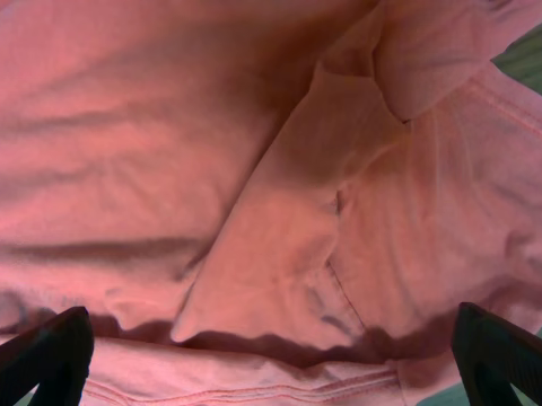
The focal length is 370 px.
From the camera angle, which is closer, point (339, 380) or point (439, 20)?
point (439, 20)

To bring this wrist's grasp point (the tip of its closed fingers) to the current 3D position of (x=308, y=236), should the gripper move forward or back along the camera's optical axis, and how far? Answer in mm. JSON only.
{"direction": "forward", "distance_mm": 116}

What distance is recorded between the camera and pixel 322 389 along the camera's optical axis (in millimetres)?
220

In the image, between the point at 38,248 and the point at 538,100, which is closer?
the point at 538,100

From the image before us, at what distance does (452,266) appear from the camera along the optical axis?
21.1 centimetres

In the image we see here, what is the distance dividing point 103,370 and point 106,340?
0.020 m

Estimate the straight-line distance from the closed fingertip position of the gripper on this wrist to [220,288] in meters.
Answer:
0.124

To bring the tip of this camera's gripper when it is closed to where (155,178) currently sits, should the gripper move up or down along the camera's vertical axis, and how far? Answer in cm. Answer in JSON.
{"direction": "up", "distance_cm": 4.9}

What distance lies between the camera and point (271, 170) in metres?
0.206

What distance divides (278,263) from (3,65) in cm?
19.5

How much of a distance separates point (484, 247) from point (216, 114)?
0.561 ft

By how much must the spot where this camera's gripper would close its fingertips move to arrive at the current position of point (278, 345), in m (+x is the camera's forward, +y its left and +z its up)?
(0.126, -0.005, -0.052)

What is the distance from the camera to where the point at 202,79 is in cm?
20.7

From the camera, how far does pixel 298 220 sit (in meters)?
0.209

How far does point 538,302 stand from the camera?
0.209 m

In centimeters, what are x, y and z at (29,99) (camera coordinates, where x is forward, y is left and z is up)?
(21.1, 14.1, 6.0)

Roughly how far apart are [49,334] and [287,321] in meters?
0.158

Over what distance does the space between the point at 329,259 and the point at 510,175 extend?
112 millimetres

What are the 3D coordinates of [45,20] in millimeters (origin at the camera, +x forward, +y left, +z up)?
(203, 127, 103)

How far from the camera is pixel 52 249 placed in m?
0.220

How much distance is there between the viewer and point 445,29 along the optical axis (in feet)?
0.628

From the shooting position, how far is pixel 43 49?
0.205 m

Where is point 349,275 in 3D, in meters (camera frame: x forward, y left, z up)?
(0.215, -0.046, -0.043)

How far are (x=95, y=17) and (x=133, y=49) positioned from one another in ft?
0.088
